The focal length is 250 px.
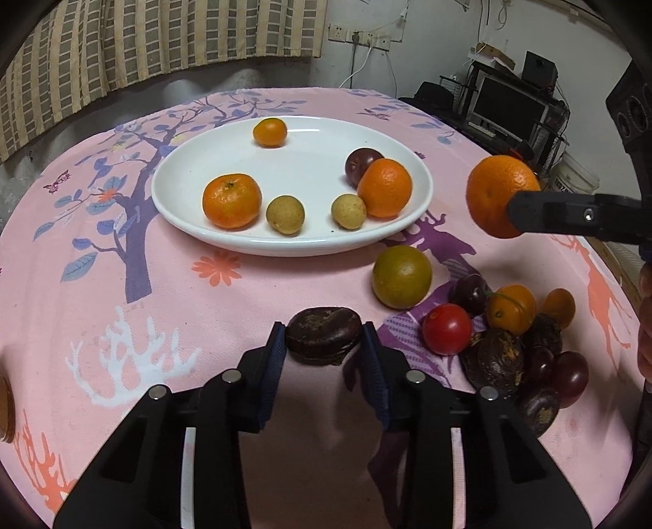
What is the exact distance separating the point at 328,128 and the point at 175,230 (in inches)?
9.05

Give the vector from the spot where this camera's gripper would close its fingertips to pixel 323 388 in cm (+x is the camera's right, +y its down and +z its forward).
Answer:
(0.0, 2.6, -1.5)

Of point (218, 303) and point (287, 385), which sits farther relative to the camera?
point (218, 303)

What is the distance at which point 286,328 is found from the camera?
11.5 cm

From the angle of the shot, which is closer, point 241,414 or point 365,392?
point 241,414

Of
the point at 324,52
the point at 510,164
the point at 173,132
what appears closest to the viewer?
the point at 510,164

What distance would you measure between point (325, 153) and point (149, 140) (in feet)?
0.911

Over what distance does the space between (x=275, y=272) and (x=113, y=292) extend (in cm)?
12.0

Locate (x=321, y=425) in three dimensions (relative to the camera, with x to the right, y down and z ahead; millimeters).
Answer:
(-1, 75, 103)

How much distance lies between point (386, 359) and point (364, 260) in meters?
0.093

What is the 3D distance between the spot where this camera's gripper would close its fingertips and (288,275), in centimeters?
4.6

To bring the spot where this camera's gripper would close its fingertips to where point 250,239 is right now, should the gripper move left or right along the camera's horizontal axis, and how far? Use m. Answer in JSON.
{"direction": "left", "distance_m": 0.037}

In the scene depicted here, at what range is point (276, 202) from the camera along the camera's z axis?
0.520ft

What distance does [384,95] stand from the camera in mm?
553

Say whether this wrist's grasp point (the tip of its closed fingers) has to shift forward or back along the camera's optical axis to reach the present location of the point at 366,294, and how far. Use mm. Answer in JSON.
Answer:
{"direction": "forward", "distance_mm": 24}

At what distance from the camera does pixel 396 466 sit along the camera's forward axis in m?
0.090

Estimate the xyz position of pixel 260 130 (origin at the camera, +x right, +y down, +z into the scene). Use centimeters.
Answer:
(-7.3, -16.1, 25.6)

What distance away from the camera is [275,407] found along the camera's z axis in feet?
0.350

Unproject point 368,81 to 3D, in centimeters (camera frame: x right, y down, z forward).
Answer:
(22.3, -90.7, 95.5)

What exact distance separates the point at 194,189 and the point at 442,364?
9.51 inches

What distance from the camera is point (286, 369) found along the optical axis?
0.393ft

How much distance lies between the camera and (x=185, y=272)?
5.81 inches

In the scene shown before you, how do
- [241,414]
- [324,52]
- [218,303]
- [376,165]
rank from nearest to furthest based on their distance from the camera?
[241,414] → [218,303] → [376,165] → [324,52]

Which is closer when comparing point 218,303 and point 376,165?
point 218,303

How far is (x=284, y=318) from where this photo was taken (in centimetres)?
13.8

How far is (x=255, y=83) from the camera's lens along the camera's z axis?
30.77 inches

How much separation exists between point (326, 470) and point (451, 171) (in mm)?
349
